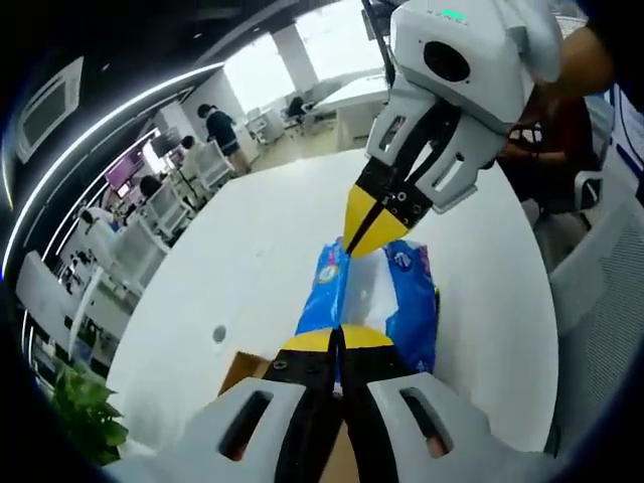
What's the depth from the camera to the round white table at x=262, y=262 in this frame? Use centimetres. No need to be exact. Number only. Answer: 47
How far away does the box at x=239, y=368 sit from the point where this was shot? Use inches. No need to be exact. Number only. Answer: 10
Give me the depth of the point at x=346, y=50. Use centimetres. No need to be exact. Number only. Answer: 322
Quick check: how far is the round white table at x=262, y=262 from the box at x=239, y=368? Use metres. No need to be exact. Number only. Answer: 0.26
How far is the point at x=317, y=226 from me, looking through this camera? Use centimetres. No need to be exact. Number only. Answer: 49
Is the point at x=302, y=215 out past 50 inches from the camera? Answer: Nope.
